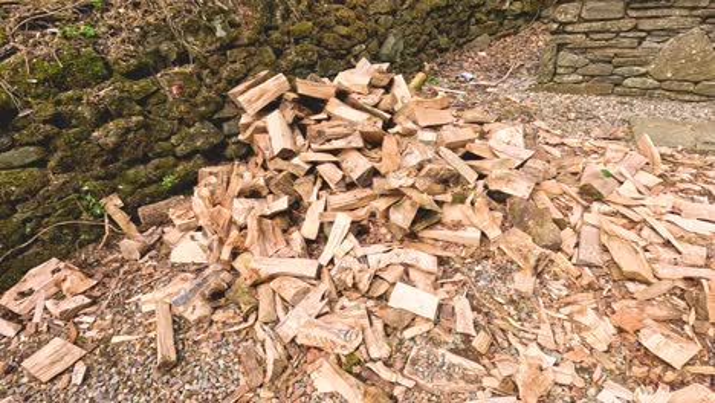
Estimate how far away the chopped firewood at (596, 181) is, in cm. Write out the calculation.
Opposite edges: (579, 183), (619, 183)
True size ≈ 28.5 cm
Size in the image = 619 − 579 = 40 px
Focal length ≈ 430 px
Depth = focal length × true size ÷ size in the image = 430 × 28.5 ÷ 40 = 306.4 cm
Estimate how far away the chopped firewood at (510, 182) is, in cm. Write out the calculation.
Opposite edges: (487, 175), (533, 188)
True size ≈ 33.1 cm
Size in the image = √((533 − 487)² + (188 − 175)²) = 48 px
Depth = focal length × true size ÷ size in the image = 430 × 33.1 ÷ 48 = 296.5 cm
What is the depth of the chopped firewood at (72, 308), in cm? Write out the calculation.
Opposite edges: (47, 309), (93, 301)
True size ≈ 30.5 cm
Size in the image = √((93 − 47)² + (309 − 301)²) = 47 px
Depth = focal length × true size ÷ size in the image = 430 × 30.5 ÷ 47 = 279.0 cm
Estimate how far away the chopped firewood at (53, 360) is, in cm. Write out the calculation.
Opposite edges: (31, 375), (73, 344)
True size ≈ 30.9 cm
Size in the image = √((73 − 31)² + (375 − 344)²) = 52 px
Depth = focal length × true size ÷ size in the image = 430 × 30.9 ÷ 52 = 255.5 cm
